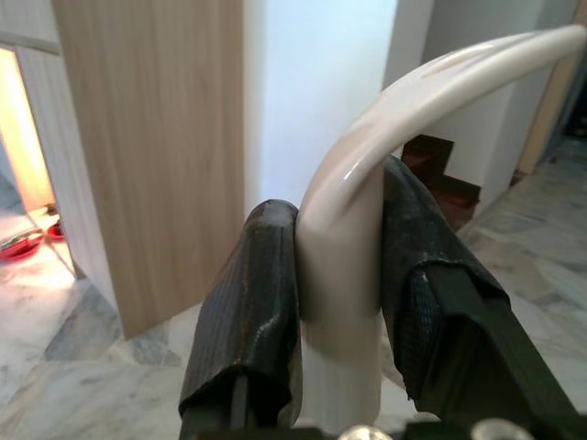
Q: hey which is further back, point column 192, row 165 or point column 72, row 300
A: Point column 72, row 300
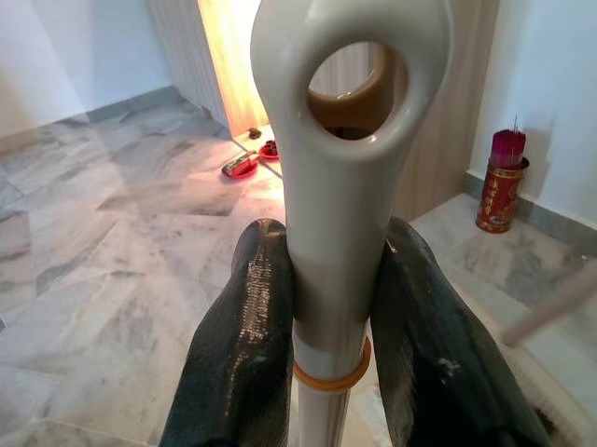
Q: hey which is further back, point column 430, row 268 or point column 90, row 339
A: Point column 90, row 339
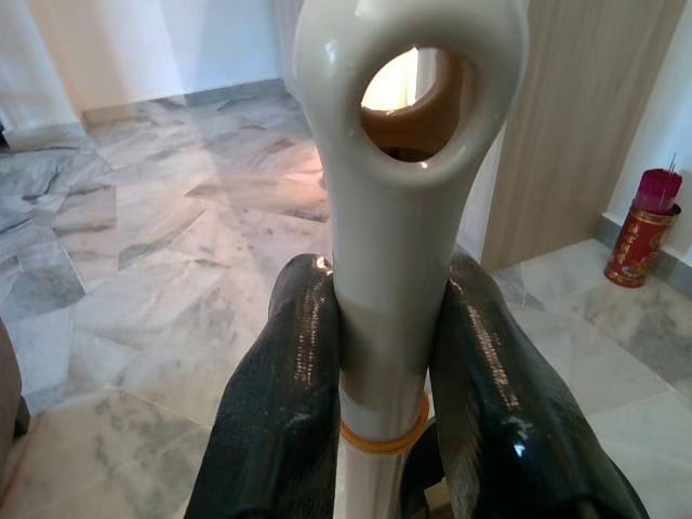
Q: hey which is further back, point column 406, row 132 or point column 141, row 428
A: Point column 141, row 428
